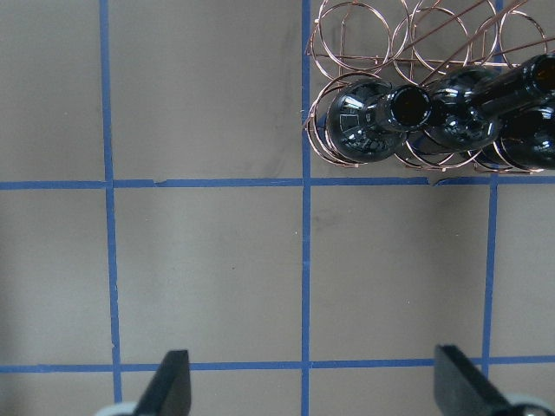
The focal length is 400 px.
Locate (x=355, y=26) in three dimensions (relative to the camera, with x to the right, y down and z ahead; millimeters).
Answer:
(89, -217, 486)

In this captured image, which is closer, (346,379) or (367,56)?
(367,56)

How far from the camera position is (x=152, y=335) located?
1.698 feet

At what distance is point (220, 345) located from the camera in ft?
1.709

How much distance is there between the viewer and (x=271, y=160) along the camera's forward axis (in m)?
0.499

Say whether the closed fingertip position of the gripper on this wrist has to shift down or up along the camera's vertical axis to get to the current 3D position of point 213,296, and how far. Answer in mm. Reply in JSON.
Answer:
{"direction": "down", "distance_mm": 58}

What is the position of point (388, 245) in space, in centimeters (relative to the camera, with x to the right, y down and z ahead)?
(13.5, 5.2, 51.3)

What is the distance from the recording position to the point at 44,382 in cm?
52.1

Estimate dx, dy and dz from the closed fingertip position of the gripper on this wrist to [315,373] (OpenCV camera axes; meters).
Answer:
(0.032, 0.161, 0.368)

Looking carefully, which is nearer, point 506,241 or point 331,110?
point 331,110

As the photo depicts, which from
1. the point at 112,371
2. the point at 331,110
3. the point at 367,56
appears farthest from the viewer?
the point at 112,371

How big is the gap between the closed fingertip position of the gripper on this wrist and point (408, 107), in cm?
16.1

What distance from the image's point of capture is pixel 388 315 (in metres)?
0.522

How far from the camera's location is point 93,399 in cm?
52.4

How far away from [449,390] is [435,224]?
0.407 metres

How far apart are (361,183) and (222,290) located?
22.3cm

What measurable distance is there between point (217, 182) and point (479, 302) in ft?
1.226

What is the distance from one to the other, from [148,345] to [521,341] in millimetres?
491

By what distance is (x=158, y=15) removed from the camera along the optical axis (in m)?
0.479

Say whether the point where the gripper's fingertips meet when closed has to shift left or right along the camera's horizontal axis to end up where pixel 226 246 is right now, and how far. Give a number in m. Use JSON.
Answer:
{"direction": "left", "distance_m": 0.082}

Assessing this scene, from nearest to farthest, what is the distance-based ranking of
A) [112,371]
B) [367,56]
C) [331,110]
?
[331,110] < [367,56] < [112,371]

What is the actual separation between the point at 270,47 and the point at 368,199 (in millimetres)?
223

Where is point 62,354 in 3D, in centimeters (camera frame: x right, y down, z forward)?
(-28.5, 19.4, 51.7)

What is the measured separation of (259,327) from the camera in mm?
520

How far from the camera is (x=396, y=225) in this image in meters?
0.511

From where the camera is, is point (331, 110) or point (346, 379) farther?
point (346, 379)

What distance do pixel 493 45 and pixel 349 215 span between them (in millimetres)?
252
